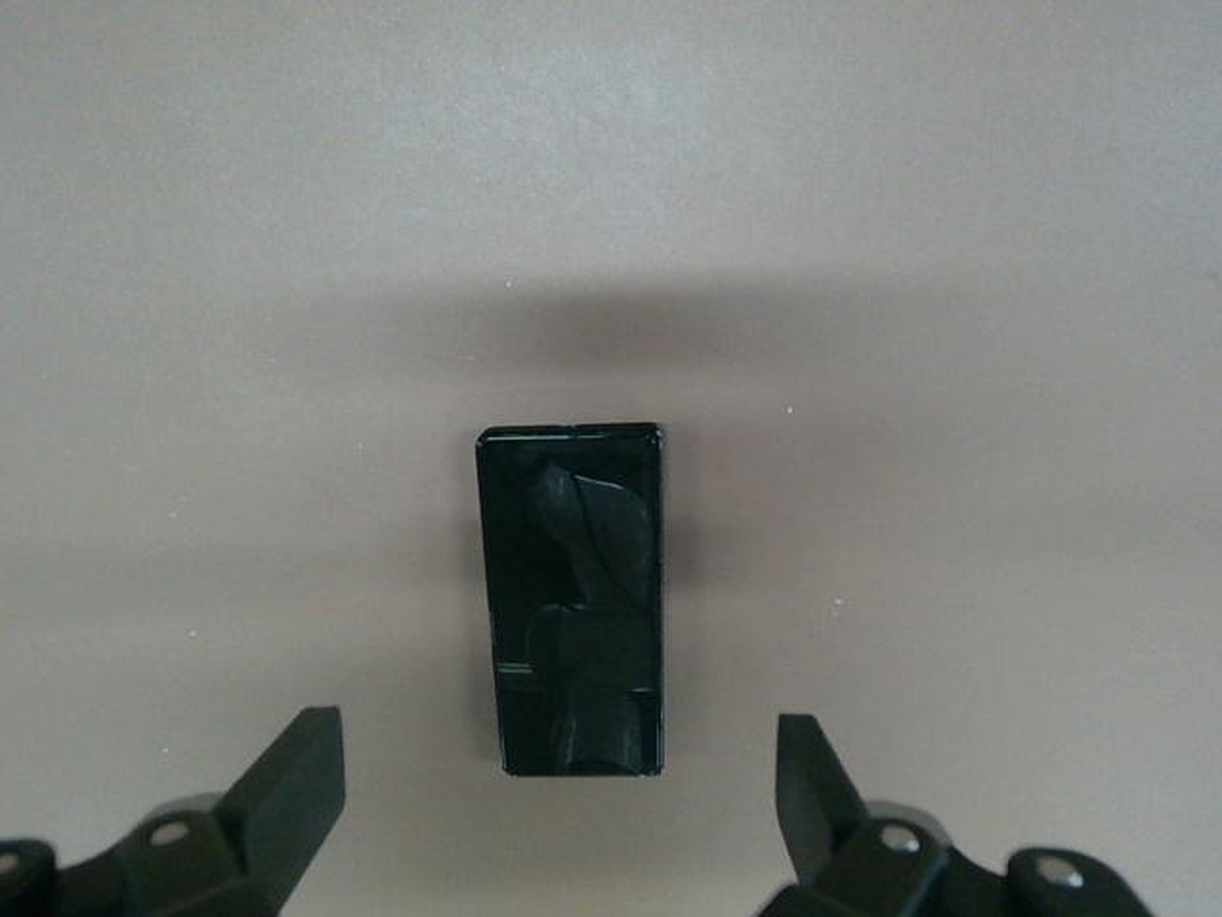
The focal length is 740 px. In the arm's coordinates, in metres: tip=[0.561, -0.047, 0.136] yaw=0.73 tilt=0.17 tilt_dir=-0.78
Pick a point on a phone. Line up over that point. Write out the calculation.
Phone: pixel (571, 597)
Where the gripper would land: (580, 523)
Offset right in the picture ≈ -0.005 m
Offset up in the picture ≈ -0.032 m
Picture right, in the arm's axes = (cos(yaw), sin(yaw)) = (cos(0.73), sin(0.73)) = (0.745, 0.667)
Picture up, in the arm's axes = (-sin(yaw), cos(yaw)) = (-0.667, 0.745)
Move = offset right * picture right + offset up * picture up = -0.005 * (0.745, 0.667) + (-0.032) * (-0.667, 0.745) = (0.018, -0.027) m
Target = tip + move = (0.561, -0.047) + (0.018, -0.027) = (0.579, -0.074) m
Distance to move = sqrt(0.018^2 + (-0.027)^2) = 0.032 m
Lined up already (within 0.02 m)? 0.032 >= 0.02, so no
